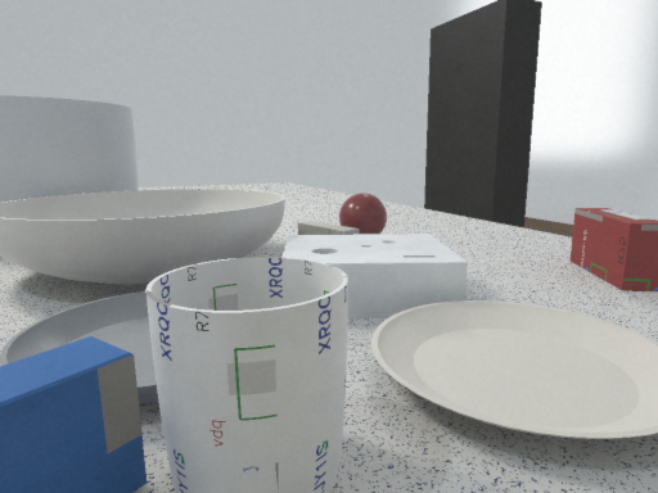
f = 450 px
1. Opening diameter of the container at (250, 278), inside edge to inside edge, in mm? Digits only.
58
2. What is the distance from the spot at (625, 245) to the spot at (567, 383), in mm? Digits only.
188
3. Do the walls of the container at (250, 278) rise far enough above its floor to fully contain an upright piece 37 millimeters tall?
yes
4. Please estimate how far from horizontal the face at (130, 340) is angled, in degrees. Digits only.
0
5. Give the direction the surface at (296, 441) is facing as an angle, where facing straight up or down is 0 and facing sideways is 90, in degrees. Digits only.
87
